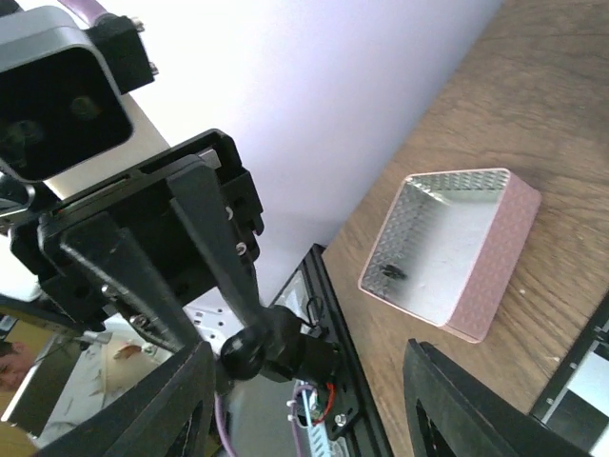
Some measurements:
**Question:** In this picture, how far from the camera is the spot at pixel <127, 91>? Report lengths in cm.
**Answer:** 13.8 centimetres

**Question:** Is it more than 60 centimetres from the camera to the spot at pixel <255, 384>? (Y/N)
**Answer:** Y

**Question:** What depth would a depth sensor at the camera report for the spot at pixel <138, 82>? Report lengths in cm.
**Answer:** 13.8 centimetres

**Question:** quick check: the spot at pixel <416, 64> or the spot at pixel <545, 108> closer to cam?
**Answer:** the spot at pixel <545, 108>

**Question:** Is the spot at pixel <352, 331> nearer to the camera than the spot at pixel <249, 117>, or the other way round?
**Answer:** the spot at pixel <352, 331>

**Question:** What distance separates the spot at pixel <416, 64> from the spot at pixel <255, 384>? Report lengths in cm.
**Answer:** 69.7 centimetres

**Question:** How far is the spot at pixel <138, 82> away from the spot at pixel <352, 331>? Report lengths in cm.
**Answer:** 48.4 centimetres

